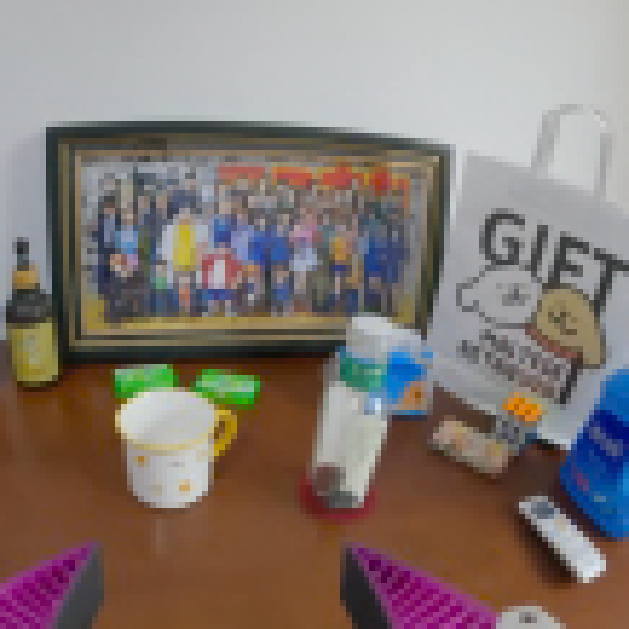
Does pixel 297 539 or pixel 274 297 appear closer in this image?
pixel 297 539

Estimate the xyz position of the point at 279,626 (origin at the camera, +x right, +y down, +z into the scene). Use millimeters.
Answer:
(-20, 262, 368)

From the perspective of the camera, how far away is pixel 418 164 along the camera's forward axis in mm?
767

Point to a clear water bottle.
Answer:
(354, 418)

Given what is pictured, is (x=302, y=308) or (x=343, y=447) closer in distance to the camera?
(x=343, y=447)

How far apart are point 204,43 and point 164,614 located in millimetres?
709

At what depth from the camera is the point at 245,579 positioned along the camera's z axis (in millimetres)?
407

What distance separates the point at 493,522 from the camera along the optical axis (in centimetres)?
51.3

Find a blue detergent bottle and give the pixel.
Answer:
(626,441)

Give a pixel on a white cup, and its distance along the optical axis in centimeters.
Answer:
[170,447], 43.1 centimeters

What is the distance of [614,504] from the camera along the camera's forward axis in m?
0.49

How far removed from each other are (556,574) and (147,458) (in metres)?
0.45

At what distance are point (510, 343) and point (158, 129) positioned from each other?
1.823 ft

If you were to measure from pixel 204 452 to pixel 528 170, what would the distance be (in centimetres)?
52.3

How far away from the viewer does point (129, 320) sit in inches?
27.36

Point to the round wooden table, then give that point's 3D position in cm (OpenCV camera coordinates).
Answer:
(216, 614), at (-7.5, 25.4, 36.8)

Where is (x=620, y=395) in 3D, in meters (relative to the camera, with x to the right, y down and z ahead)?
(0.360, 0.081, 0.497)

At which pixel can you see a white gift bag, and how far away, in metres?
[556, 297], 0.612 metres

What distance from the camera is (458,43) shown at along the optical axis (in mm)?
742

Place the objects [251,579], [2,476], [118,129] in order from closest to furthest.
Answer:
[251,579] → [2,476] → [118,129]

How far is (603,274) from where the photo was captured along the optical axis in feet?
1.85

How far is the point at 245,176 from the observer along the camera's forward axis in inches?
27.45
